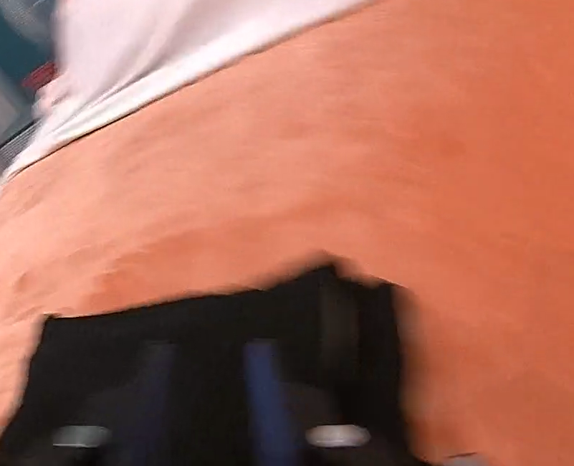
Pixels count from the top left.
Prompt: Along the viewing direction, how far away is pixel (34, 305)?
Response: 47.6 centimeters or so.

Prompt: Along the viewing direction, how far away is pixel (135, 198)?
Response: 54.6 centimeters or so.

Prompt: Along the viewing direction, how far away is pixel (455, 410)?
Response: 21.2 centimeters or so.

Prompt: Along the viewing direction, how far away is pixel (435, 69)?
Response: 44.7 centimeters or so.

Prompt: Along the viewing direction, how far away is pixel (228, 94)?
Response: 64.6 centimeters or so.

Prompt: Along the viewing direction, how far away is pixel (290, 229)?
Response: 37.4 centimeters or so.

